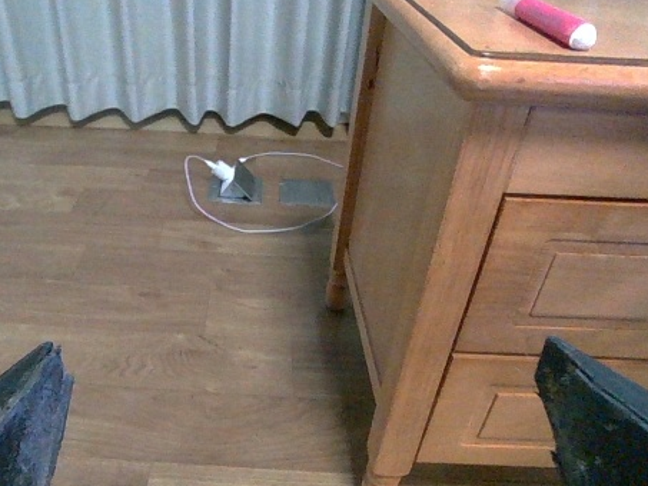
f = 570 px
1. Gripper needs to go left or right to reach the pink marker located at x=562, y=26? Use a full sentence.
With respect to the fingers, the pink marker located at x=562, y=26 is located on the right.
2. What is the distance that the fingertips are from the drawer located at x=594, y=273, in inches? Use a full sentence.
The drawer located at x=594, y=273 is located 16.4 inches from the end effector's fingertips.
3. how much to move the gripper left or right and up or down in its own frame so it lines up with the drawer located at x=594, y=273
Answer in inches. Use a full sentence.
The in-plane displacement from the gripper axis to the drawer located at x=594, y=273 amounts to 10.2 inches right and 6.3 inches down.
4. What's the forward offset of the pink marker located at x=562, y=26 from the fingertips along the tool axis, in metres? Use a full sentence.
In the gripper's forward direction, the gap from the tips to the pink marker located at x=562, y=26 measures 0.302 metres.
